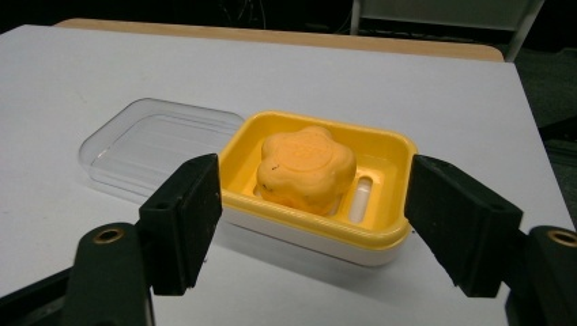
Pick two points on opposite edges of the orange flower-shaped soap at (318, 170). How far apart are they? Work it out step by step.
Actual size: about 5.9 cm
Endpoints: (262, 154), (351, 180)
Size in the image = sqrt((351 - 262)^2 + (180 - 154)^2) = 93 px
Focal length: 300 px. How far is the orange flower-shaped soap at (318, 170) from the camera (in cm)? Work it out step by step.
Depth = focal length * actual size / size in the image = 300 * 5.9 / 93 = 19.0 cm
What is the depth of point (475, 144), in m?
0.244
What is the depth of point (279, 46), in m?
0.397
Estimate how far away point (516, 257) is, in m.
0.066
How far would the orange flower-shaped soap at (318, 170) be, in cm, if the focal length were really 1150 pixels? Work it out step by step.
Depth = focal length * actual size / size in the image = 1150 * 5.9 / 93 = 73.0 cm
